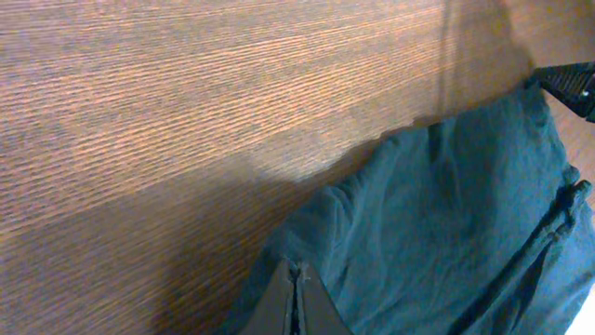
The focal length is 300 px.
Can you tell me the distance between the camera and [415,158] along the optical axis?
246 millimetres

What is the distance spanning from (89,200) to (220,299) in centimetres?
7.8

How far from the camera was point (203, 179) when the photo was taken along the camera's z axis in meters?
0.161

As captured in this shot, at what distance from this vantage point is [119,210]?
0.139 metres

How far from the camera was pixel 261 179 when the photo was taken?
17.8 centimetres

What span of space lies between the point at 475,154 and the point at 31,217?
325 mm

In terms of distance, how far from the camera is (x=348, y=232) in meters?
0.194

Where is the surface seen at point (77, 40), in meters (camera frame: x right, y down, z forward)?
(-0.104, -0.060, 0.141)

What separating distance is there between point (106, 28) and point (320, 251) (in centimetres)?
16.1

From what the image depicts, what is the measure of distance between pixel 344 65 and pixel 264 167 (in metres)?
0.104

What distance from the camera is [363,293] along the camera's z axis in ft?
0.646

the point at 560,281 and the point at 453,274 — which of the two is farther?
the point at 560,281

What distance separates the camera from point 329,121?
0.210 metres

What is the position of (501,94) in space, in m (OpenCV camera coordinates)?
(0.235, -0.085, 0.346)

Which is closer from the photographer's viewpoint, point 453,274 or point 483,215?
point 453,274

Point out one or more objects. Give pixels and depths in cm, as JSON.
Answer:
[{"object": "dark fabric", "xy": [437, 232], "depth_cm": 24.5}]

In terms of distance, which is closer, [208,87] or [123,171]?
[123,171]

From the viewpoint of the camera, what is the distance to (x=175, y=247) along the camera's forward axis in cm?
14.9
